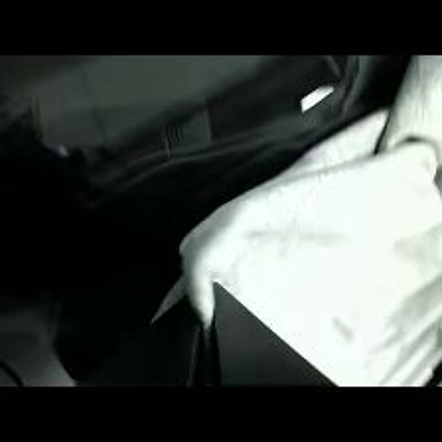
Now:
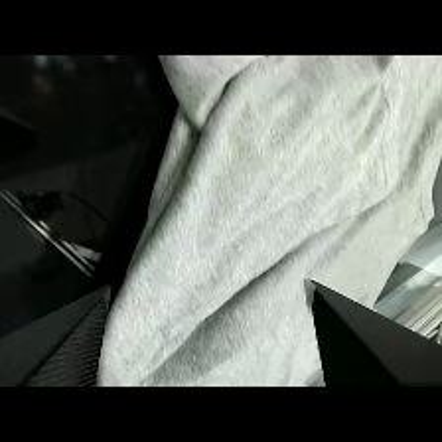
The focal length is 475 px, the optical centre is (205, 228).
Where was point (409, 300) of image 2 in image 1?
out of view
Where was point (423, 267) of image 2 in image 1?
out of view
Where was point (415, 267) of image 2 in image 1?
out of view
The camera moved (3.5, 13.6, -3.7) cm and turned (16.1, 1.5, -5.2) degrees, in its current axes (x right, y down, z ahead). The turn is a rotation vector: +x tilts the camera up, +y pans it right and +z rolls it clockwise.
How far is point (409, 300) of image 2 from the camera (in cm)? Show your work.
Same point in image 1: out of view, so can't triangulate
Depth ~ 55.1 cm
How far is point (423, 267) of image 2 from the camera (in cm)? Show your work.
Same point in image 1: out of view, so can't triangulate
Depth ~ 55.9 cm
